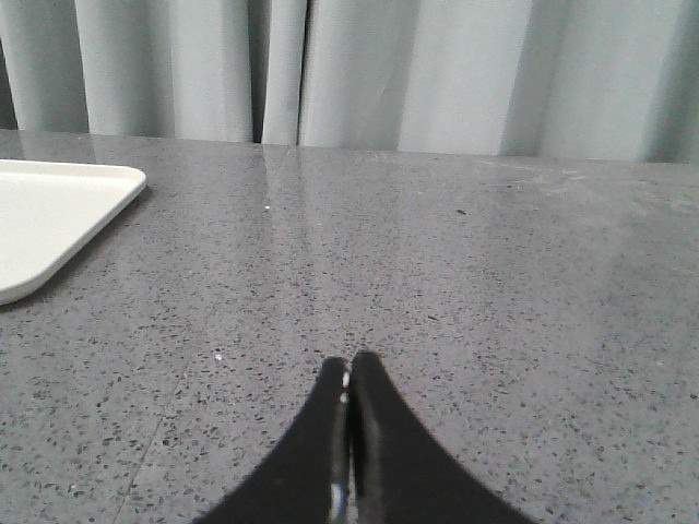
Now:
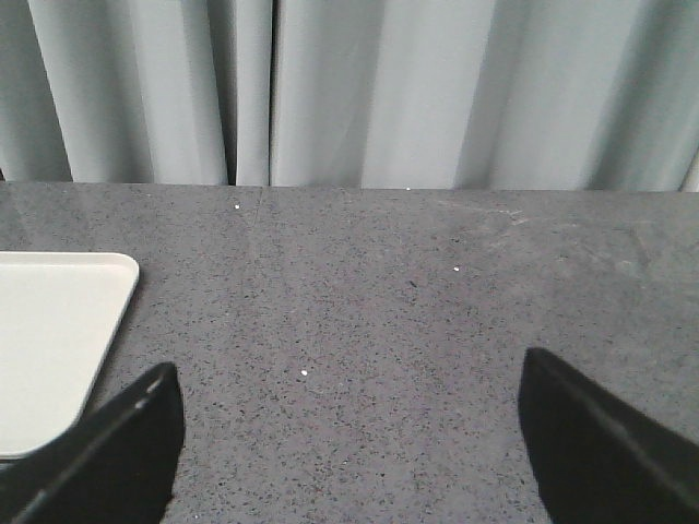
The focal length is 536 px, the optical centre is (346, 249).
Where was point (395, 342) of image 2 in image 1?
[444, 250]
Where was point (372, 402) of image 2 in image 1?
[418, 294]
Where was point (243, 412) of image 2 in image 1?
[253, 292]
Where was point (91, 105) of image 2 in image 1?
[116, 48]
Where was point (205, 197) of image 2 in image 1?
[228, 148]
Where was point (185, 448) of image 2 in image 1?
[175, 316]
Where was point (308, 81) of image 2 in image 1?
[345, 23]
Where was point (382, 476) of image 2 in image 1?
[435, 355]
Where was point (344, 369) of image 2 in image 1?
[381, 267]
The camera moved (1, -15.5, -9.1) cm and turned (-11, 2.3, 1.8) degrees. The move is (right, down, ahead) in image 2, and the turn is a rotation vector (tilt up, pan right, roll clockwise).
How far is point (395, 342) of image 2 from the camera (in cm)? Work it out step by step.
Match in image 1: (444, 250)
Lens distortion: small
With the camera's turn undone = (444, 250) rotated by (11, -2.3, -1.8) degrees = (422, 143)
Parallax in y = 143 - 342 = -199 px
Pixels from centre = 143 - 249 = -106 px
Depth = (focal length · move down - pixels from centre · move ahead) / parallax = (536 · (-15.5) - (-106) · (-9.1)) / (-199) = (-8308 - 964.6) / (-199) = -9272.6 / (-199) = 46.6 cm
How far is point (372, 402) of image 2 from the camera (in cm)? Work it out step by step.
Match in image 1: (418, 294)
Lens distortion: small
With the camera's turn undone = (418, 294) rotated by (11, -2.3, -1.8) degrees = (396, 189)
Parallax in y = 189 - 402 = -213 px
Pixels from centre = 189 - 249 = -60 px
Depth = (focal length · move down - pixels from centre · move ahead) / parallax = (536 · (-15.5) - (-60) · (-9.1)) / (-213) = (-8308 - 546) / (-213) = -8854 / (-213) = 41.6 cm
